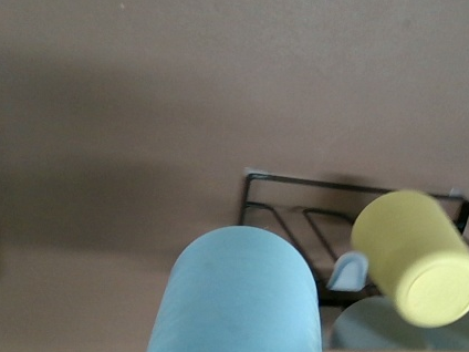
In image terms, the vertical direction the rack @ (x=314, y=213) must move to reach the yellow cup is down.
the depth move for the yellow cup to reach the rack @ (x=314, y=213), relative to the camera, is farther
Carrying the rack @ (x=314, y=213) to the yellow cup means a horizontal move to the right in the frame.
